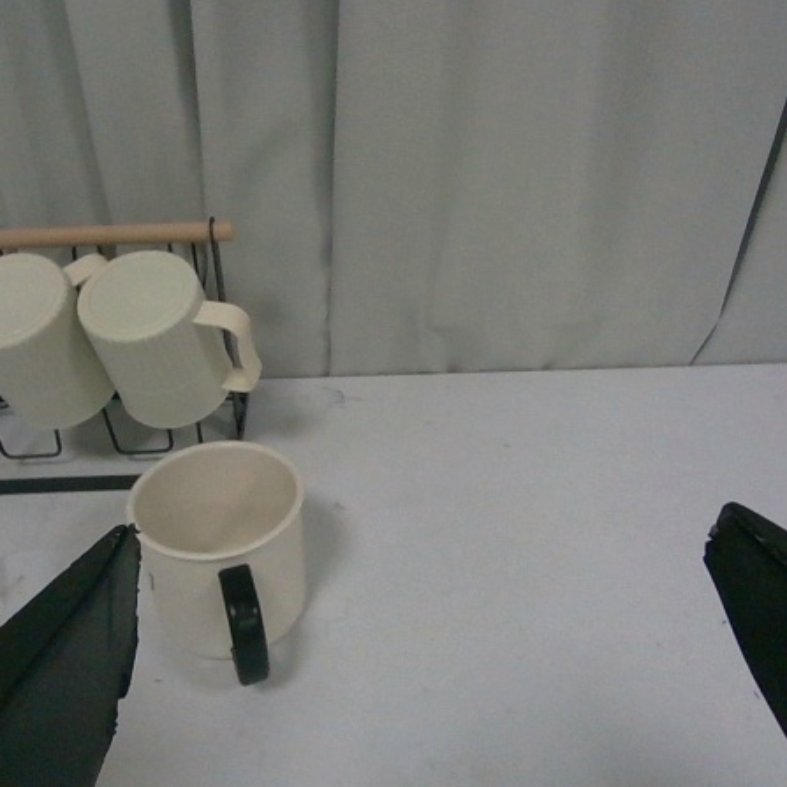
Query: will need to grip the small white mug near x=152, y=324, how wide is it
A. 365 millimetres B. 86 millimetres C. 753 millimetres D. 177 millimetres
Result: B
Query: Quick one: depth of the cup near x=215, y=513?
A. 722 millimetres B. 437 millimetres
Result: B
